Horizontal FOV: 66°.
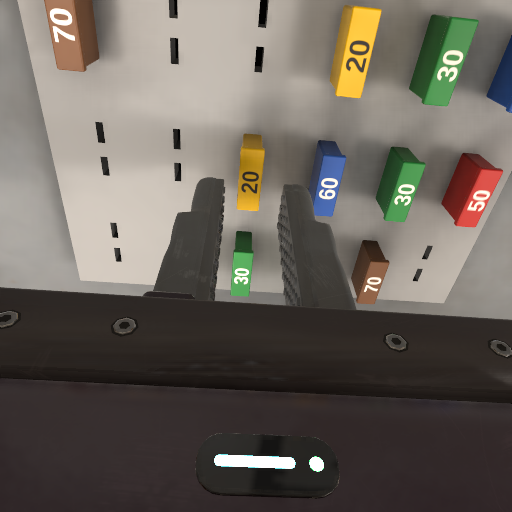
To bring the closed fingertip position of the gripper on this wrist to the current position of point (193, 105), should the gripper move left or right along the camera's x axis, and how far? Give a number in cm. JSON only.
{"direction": "left", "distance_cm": 2.7}

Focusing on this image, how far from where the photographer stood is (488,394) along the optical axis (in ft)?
0.22

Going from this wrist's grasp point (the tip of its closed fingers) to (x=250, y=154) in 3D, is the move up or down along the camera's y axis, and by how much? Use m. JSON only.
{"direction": "up", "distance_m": 0.022}

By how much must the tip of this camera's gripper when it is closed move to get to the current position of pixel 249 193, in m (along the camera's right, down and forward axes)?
(-0.001, -0.007, 0.018)

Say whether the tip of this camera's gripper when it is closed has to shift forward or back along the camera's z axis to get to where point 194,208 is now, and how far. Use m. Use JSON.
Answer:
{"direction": "back", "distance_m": 0.027}

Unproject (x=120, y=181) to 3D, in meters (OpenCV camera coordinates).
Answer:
(-0.069, -0.038, 0.200)

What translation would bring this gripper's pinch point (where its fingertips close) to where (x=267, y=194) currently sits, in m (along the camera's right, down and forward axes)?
(0.008, -0.010, 0.043)

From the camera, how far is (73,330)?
69mm

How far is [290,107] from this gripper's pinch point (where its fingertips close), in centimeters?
5.2

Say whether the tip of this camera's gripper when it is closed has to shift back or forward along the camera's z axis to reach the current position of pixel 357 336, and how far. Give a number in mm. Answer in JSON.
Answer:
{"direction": "back", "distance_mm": 88}

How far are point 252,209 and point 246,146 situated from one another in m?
0.03

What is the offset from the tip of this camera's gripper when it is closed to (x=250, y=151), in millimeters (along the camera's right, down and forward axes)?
(-1, -23, 6)

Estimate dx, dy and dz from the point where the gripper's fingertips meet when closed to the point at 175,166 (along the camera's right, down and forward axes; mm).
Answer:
(-39, -24, 37)

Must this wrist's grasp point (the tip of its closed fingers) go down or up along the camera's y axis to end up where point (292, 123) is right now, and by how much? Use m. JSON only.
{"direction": "up", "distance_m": 0.040}

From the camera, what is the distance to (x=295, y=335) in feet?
0.24

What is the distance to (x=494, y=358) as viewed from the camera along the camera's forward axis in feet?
0.24

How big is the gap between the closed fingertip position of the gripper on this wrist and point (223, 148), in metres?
0.04

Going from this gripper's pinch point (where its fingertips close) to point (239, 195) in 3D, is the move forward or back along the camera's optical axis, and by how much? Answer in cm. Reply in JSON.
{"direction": "forward", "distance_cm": 1.9}
